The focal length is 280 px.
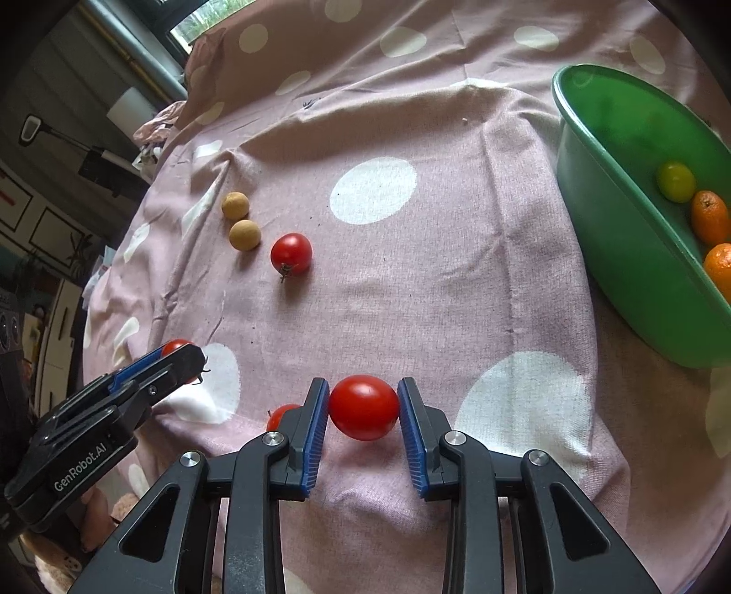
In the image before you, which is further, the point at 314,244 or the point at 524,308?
the point at 314,244

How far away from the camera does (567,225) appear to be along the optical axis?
10.2 centimetres

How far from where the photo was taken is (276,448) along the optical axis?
0.071 meters

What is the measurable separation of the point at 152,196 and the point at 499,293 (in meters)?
0.510

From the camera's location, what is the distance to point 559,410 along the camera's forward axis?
83 millimetres

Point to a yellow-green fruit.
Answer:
[675, 180]

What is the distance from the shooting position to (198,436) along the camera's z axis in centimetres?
12.8

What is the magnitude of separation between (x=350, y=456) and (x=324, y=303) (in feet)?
0.294

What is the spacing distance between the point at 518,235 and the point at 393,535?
0.481 feet

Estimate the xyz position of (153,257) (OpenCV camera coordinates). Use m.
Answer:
(-0.247, -0.066, 0.257)

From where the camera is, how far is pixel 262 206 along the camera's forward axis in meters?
0.231

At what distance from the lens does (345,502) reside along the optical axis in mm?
92

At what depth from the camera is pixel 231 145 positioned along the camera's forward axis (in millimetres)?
313

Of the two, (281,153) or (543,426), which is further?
(281,153)

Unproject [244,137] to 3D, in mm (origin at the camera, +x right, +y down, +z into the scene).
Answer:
(-166, -243, 308)

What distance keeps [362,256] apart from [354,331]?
49 mm

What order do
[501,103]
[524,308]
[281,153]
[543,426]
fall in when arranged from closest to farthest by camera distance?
[543,426]
[524,308]
[501,103]
[281,153]

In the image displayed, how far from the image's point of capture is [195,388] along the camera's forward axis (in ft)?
0.586

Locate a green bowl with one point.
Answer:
(626, 256)
